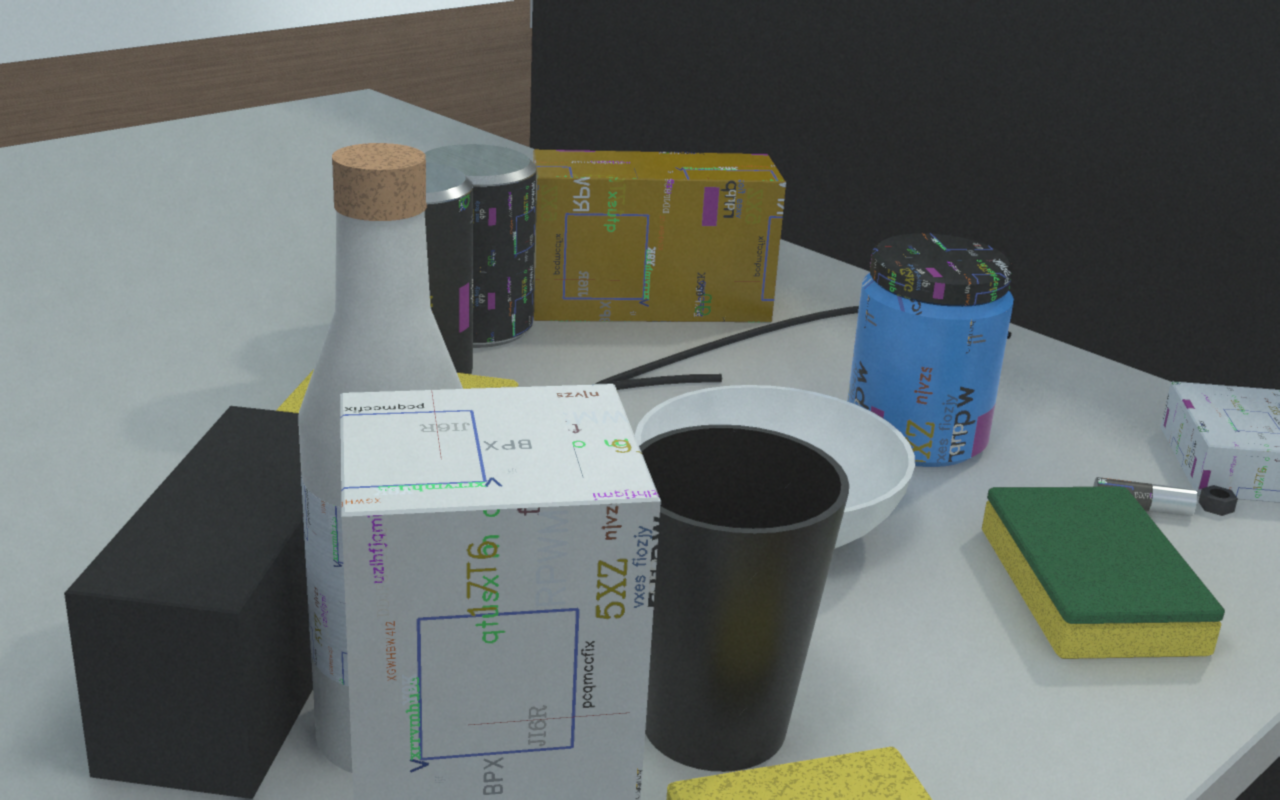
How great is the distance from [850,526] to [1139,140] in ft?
1.957

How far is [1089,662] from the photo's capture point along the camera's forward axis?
0.642 metres

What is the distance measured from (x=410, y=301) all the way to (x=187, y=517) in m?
0.139

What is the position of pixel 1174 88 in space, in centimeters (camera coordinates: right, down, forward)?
(39.8, -23.2, 109.5)

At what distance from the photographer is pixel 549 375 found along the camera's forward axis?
34.61 inches

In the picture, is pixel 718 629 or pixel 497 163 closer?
pixel 718 629

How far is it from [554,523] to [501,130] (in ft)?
13.407

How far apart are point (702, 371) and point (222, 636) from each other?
44.1 centimetres

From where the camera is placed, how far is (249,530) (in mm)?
548

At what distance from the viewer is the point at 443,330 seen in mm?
826

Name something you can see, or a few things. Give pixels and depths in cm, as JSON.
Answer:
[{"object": "nut", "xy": [1218, 500], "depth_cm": 76.4}, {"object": "box", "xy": [200, 618], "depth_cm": 50.4}]

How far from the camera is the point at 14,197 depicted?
111.6cm

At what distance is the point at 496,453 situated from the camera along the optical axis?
0.394 metres

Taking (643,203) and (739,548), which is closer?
(739,548)

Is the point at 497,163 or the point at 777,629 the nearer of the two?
the point at 777,629

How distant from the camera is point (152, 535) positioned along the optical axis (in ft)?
1.777

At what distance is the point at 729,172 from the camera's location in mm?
940

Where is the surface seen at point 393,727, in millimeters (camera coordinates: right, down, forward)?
(-66, 87, 393)
